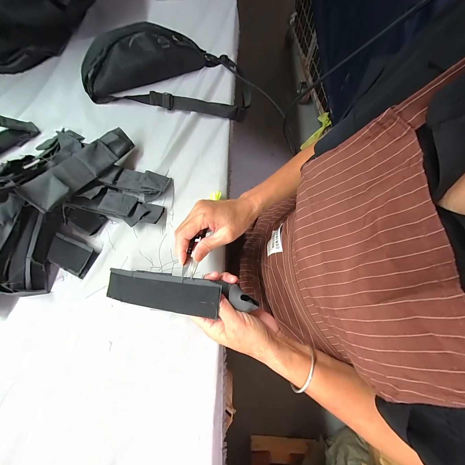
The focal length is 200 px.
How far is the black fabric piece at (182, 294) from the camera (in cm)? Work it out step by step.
Edges: (108, 284), (258, 305)
Actual size: about 20.8 cm
Apparent size = sqrt((258 - 108)^2 + (305 - 284)^2) = 151 px
Distance = focal length * actual size / apparent size = 200 * 20.8 / 151 = 27.5 cm
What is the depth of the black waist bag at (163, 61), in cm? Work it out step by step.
Edges: (81, 70), (250, 91)
Actual size: about 38.6 cm
Apparent size = sqrt((250 - 81)^2 + (91 - 70)^2) = 170 px
Distance = focal length * actual size / apparent size = 200 * 38.6 / 170 = 45.4 cm
